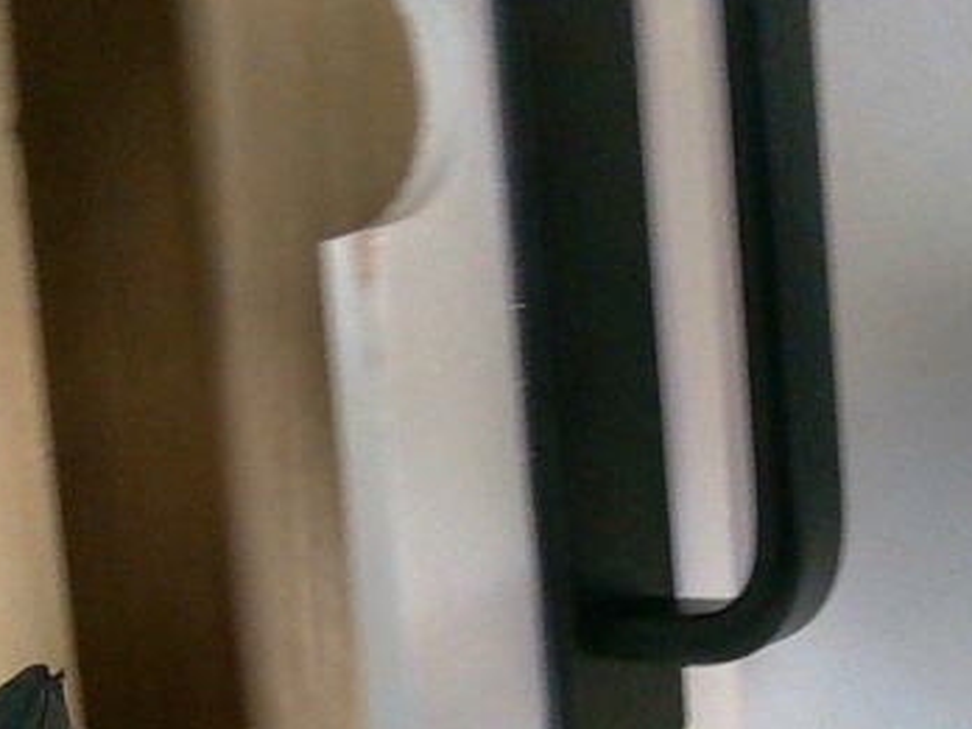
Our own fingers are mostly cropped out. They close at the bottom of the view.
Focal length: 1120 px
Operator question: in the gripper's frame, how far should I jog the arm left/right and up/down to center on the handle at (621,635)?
Right by 1.7 cm / down by 2.0 cm
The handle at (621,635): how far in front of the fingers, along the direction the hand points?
3.8 cm
